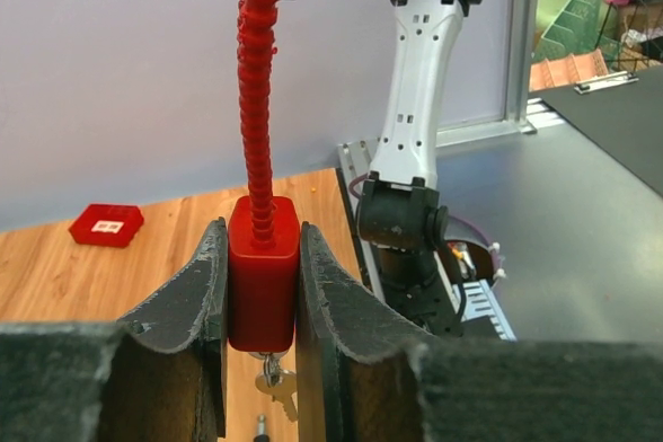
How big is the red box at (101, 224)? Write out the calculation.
Actual size ≈ 11.4 cm
Edge pixels: (72, 223), (140, 227)
Size in pixels = sqrt((140 - 72)^2 + (227 - 223)^2) = 68 px
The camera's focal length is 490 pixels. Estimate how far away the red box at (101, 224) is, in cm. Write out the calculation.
Depth = focal length * actual size / size in pixels = 490 * 11.4 / 68 = 82.1 cm
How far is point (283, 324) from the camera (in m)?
0.121
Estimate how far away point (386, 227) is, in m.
0.498
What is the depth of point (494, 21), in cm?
71.6
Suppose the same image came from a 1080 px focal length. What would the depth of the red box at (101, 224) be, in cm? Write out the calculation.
Depth = focal length * actual size / size in pixels = 1080 * 11.4 / 68 = 181.1 cm
